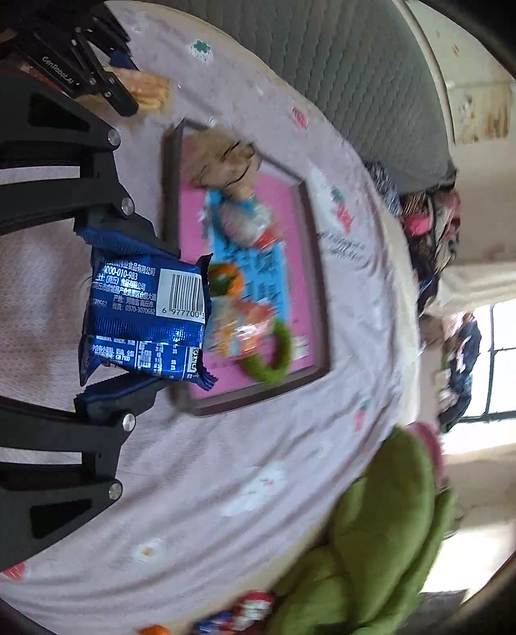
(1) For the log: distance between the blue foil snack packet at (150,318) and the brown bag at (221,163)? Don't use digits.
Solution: nineteen centimetres
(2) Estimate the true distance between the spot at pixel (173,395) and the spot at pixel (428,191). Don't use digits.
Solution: one hundred ninety-five centimetres
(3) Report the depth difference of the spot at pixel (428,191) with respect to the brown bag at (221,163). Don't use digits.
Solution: ninety-five centimetres
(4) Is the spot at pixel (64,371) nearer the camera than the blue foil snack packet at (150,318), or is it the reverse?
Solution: the blue foil snack packet at (150,318)
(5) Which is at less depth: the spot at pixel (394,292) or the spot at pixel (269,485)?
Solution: the spot at pixel (269,485)
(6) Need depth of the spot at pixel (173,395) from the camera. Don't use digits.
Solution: nineteen centimetres
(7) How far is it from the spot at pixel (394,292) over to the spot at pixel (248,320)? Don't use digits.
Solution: seventy-two centimetres
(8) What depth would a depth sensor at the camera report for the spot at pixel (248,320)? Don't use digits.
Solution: nineteen centimetres
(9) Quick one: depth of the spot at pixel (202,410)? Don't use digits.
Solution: nineteen centimetres
